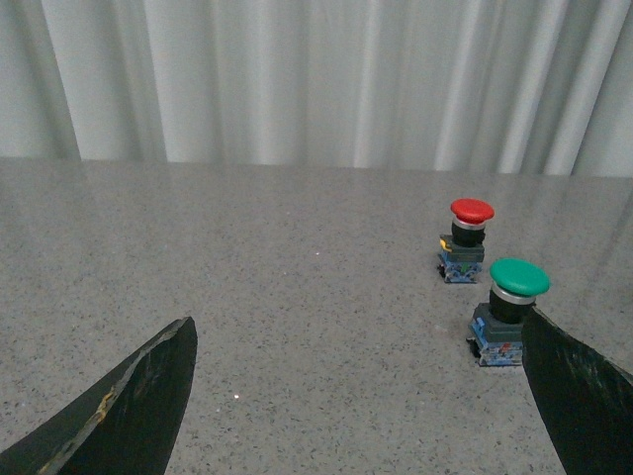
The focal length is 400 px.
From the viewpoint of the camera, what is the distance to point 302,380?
274 millimetres

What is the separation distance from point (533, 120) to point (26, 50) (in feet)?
2.649

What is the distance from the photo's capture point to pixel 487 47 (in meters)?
0.592

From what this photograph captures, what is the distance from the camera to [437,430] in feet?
0.795

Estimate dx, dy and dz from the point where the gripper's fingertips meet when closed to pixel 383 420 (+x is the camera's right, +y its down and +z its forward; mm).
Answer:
(33, 90, 147)

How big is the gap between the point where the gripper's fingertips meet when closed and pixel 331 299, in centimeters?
25.7

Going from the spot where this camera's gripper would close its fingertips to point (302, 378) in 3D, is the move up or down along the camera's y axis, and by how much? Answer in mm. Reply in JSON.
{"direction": "down", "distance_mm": 73}

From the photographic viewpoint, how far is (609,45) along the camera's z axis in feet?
1.874

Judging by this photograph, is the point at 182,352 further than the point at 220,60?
No

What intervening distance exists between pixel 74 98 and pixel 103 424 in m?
0.706

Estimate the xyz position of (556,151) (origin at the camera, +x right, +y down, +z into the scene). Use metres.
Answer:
(0.404, -0.154, 0.659)

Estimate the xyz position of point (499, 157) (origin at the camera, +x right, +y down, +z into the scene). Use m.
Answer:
(0.314, -0.146, 0.671)

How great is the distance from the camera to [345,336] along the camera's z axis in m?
0.314

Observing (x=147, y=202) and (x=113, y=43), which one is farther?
(x=113, y=43)

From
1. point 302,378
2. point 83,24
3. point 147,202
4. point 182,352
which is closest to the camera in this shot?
point 182,352

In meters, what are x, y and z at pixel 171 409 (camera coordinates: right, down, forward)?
(-0.031, 0.036, 0.085)

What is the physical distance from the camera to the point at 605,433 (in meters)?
0.074

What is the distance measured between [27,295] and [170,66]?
40.8cm

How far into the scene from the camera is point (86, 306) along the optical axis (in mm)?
340

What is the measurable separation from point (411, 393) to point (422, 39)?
0.528m

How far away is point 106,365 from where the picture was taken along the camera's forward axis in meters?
0.281

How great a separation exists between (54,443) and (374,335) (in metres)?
0.273

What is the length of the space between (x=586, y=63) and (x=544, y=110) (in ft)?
0.263

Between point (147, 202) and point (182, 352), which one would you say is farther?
point (147, 202)

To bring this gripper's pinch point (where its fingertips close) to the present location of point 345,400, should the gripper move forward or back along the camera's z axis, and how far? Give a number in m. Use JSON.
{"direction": "forward", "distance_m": 0.159}

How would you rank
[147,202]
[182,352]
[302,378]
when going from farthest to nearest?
[147,202], [302,378], [182,352]

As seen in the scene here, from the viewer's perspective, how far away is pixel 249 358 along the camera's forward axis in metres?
0.291
